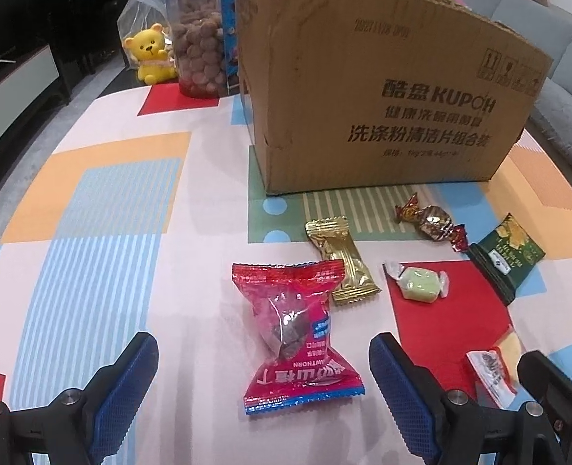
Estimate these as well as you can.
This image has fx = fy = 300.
Give the 3D distance separating the cardboard box at <384, 83> and pixel <411, 268>.
[a] 23.2 cm
[b] 11.2 cm

b

Report the point-to-point distance between the red hawthorn packet at <297, 338> and pixel <173, 447>.
[a] 13.2 cm
[b] 8.5 cm

b

Pick the nearer of the red hawthorn packet at <297, 338> and the cardboard box at <384, 83>.
[a] the red hawthorn packet
[b] the cardboard box

a

For this image, is the camera closer to pixel <206, 238> or not, when compared with pixel <148, 459>?
[a] Yes
[b] No

b

From where this photo was taken, how far away is pixel <173, 447>?
[a] 5.6 cm
[b] 11.2 cm
[c] 22.4 cm

b

